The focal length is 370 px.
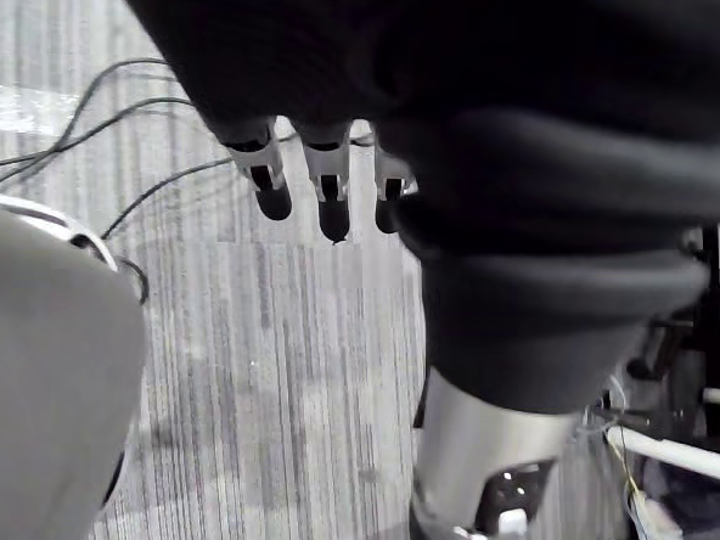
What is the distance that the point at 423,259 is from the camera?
7.6 cm

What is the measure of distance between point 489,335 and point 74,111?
0.598m

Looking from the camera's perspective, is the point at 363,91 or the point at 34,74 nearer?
the point at 363,91

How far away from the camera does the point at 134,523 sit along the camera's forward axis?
52.5cm

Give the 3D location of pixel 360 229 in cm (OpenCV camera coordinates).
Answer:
(0.2, -7.5, 69.1)

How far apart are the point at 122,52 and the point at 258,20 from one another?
0.584 metres

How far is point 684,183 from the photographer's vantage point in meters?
0.059

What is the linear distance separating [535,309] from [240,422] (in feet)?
2.037

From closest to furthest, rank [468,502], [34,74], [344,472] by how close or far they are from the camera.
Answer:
1. [468,502]
2. [34,74]
3. [344,472]

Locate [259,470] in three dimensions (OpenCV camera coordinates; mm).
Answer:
(-165, 332, 607)

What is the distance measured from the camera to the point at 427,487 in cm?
11.1

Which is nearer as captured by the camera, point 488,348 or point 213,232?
point 488,348

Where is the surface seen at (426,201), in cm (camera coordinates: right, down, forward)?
(1.3, -1.4, 7.3)

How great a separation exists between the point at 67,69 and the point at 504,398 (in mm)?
622

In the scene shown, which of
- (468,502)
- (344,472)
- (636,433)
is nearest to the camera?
(468,502)

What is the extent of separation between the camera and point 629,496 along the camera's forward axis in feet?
3.671

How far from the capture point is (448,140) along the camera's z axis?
0.071 m

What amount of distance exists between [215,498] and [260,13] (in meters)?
0.682

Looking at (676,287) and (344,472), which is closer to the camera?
(676,287)

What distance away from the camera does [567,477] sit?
3.158 feet

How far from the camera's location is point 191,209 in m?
0.548

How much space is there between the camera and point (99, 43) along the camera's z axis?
49.3 cm

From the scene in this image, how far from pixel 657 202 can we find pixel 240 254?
57.7 centimetres
